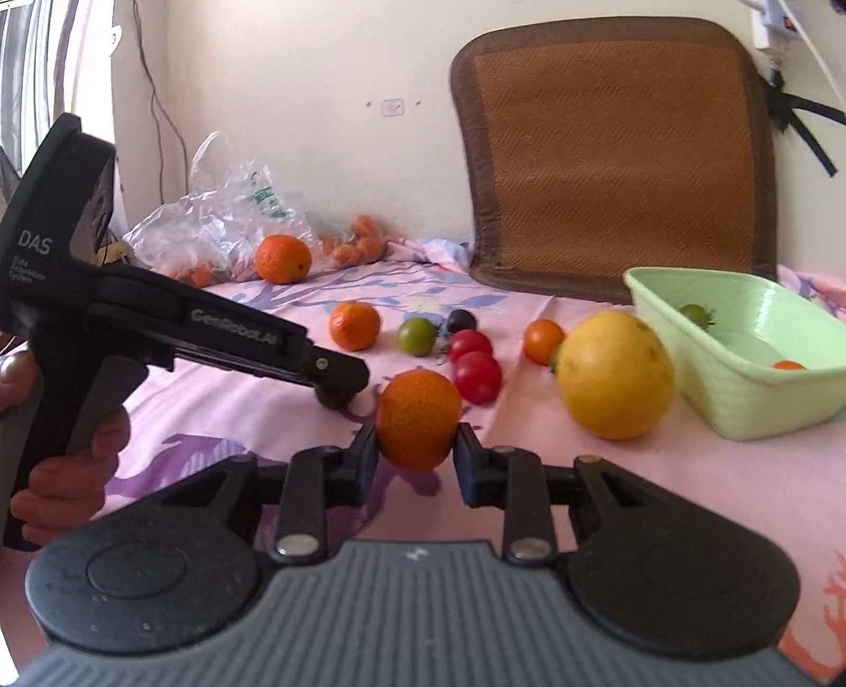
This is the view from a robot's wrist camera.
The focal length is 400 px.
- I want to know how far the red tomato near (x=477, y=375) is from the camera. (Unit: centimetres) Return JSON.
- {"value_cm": 21.4}
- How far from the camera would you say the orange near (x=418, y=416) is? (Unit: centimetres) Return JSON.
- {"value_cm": 12.1}
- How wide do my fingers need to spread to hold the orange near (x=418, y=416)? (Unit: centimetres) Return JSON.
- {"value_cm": 2.6}
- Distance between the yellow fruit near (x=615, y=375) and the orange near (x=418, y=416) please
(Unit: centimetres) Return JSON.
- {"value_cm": 9.6}
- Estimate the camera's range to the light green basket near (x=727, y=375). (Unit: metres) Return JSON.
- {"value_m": 0.146}
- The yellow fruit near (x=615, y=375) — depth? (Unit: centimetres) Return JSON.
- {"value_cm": 15.8}
